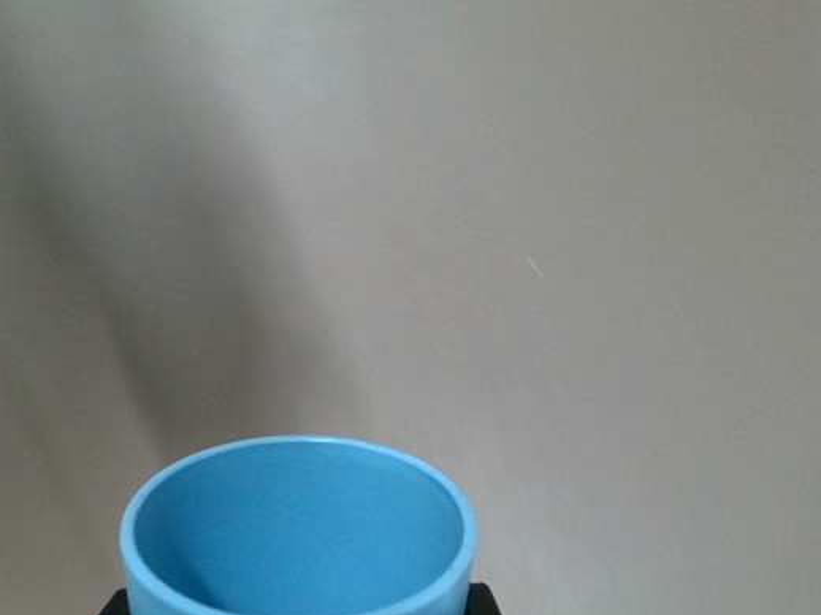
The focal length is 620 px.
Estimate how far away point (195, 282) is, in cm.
32.5
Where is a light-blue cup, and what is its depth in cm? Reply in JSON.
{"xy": [300, 563], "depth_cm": 17.9}
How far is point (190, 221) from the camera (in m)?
0.32
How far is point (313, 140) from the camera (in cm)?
32.2
